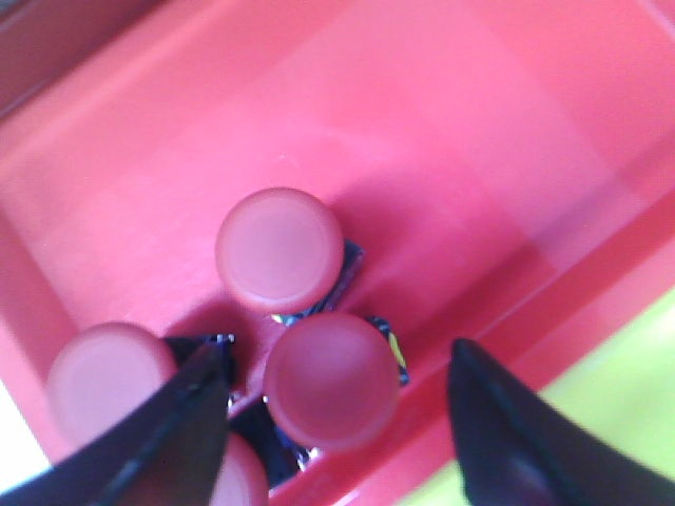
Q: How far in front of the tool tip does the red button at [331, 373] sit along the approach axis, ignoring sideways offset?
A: Approx. 0.6 inches
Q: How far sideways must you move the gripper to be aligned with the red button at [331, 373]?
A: 0.1 inches left
